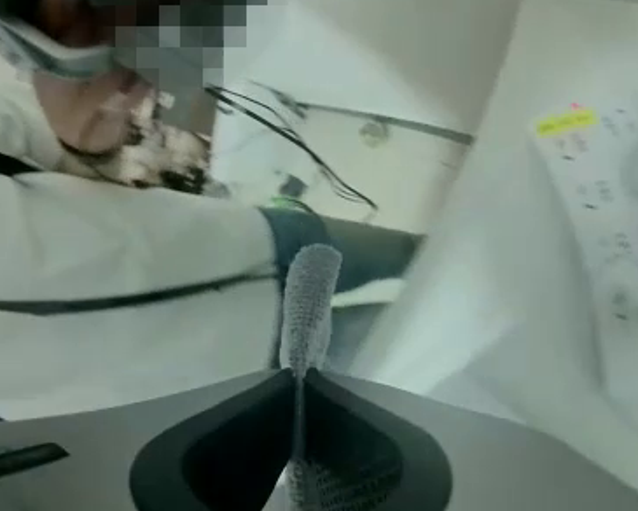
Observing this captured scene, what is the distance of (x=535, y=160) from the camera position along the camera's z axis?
19.1cm

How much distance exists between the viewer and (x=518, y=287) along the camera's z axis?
20.1 centimetres

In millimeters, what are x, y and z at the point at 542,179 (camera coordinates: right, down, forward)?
(194, -60, 188)

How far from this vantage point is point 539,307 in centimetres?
19.1

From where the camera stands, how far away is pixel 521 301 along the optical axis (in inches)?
7.85

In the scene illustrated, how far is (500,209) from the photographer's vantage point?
0.692 feet

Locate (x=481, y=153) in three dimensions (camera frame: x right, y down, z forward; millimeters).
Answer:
(161, -97, 228)

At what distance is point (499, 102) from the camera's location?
0.215m

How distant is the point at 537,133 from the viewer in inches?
7.38

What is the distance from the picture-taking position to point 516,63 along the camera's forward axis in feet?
0.636

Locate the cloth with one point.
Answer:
(306, 289)
